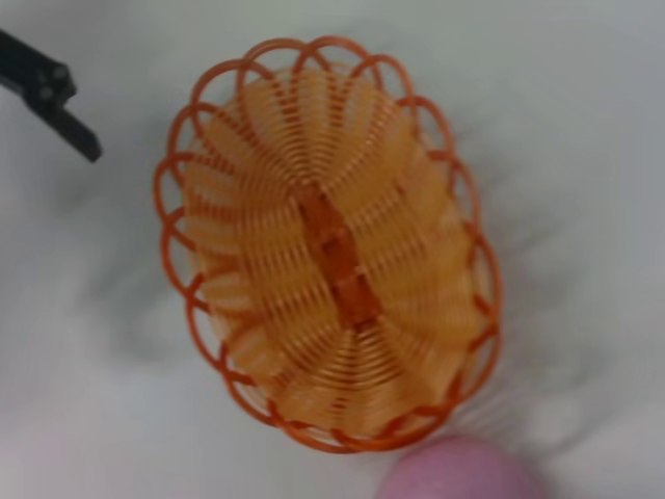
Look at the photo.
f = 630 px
[request] How far from the camera would you say the point at (229, 462) is?
[reply] 9.8 inches
[request] How far does the camera sit from the point at (639, 381)?
[reply] 8.9 inches
[request] depth of the basket at (333, 243)
[reply] 10.2 inches
[request] Along the viewing direction, how far away is the point at (543, 415)?
[reply] 9.0 inches
[request] How far does the camera sit from the point at (618, 151)?
[reply] 10.3 inches
[request] What distance separates the basket at (333, 243) from the point at (21, 311)?
[reply] 6.1 inches
